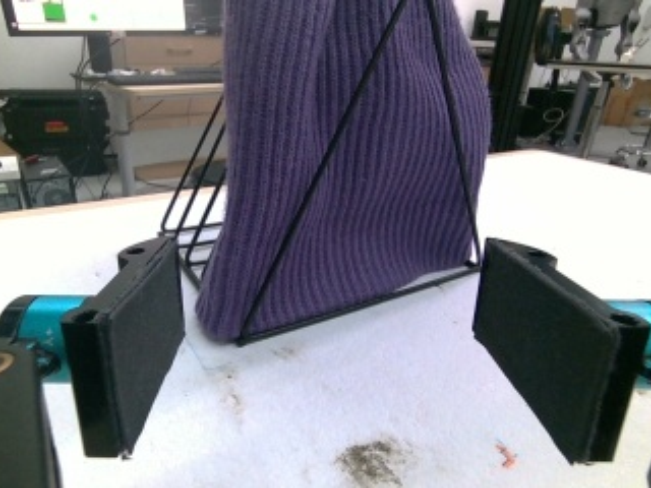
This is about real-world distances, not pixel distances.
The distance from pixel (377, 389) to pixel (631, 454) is 10.4 centimeters.
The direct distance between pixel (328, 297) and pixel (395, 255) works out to 6.0 centimeters.
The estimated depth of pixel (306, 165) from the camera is 21.7 centimeters.
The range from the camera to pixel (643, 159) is 358.3 centimeters.
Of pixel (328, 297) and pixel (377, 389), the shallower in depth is pixel (377, 389).
